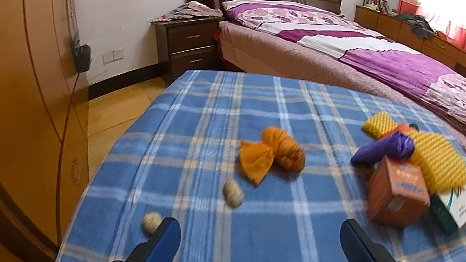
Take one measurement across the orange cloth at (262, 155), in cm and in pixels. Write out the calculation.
True size ≈ 6.0 cm
Edges: (240, 163), (297, 144)
Apparent size = √((297 − 240)² + (163 − 144)²) = 60 px
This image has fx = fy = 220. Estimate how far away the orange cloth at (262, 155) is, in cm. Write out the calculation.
Depth = focal length × true size ÷ apparent size = 220 × 6.0 ÷ 60 = 22.0 cm
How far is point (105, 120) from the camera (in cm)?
121.0
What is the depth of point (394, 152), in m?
0.184
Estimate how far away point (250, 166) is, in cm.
21.1
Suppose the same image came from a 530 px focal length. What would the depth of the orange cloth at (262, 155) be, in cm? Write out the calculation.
Depth = focal length × true size ÷ apparent size = 530 × 6.0 ÷ 60 = 53.0 cm
